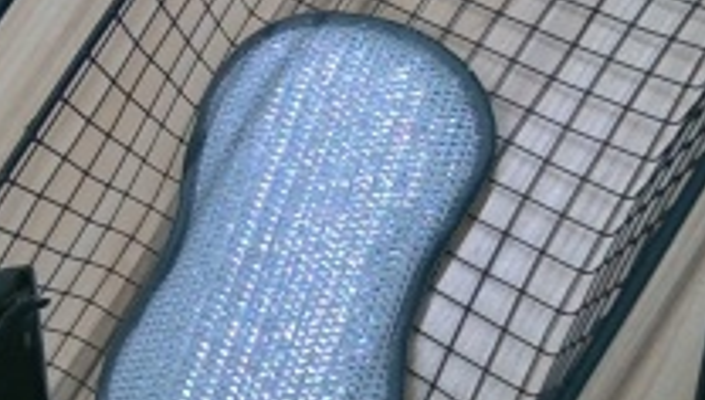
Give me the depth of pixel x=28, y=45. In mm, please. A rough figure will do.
296 mm
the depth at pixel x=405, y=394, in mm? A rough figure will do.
224 mm
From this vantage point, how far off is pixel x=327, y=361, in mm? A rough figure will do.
213 mm
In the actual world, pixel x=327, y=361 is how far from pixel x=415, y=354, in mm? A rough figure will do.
30 mm
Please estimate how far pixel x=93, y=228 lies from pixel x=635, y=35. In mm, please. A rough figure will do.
195 mm
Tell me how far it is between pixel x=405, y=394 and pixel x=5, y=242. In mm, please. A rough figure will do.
161 mm
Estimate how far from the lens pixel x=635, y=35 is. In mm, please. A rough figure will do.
243 mm
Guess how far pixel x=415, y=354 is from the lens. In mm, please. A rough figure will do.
227 mm
